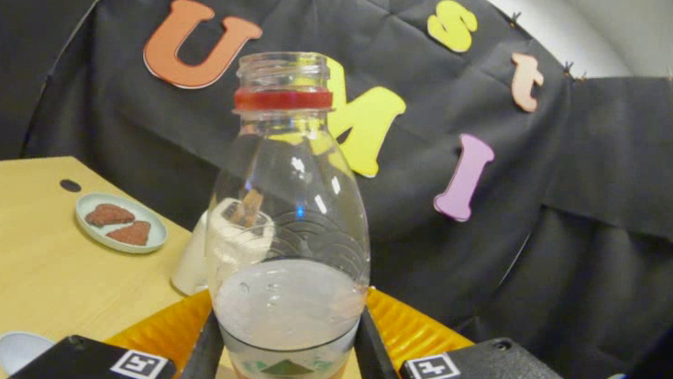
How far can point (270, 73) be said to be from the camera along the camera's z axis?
83 millimetres

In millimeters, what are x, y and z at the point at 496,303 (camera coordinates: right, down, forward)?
(632, 501, 964)

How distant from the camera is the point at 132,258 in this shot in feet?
1.401

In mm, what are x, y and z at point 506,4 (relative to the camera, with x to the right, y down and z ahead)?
(903, -1003, 1025)

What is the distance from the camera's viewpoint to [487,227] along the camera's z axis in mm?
955

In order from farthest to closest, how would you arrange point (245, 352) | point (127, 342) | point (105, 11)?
point (105, 11)
point (245, 352)
point (127, 342)

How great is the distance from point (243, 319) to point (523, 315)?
1.139 meters

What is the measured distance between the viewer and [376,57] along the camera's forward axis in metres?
0.841

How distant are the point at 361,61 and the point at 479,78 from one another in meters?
0.455

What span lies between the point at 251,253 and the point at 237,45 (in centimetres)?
85.9

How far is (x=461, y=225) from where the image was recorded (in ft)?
3.042

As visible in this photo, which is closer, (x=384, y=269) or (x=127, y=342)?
(x=127, y=342)

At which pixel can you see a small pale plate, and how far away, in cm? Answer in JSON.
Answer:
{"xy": [122, 223], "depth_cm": 49.2}

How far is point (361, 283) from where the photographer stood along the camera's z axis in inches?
4.11

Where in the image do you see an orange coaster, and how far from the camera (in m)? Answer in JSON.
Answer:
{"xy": [419, 327], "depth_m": 0.104}

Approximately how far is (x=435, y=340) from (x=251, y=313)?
0.067 m

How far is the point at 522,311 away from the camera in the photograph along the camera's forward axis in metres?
0.851

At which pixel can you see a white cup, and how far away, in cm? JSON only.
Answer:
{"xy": [194, 262], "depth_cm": 41.9}

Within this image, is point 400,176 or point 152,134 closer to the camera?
point 152,134

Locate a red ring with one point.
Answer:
[282,99]

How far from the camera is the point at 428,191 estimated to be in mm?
876

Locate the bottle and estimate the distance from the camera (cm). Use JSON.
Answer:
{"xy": [290, 235], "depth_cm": 8.8}
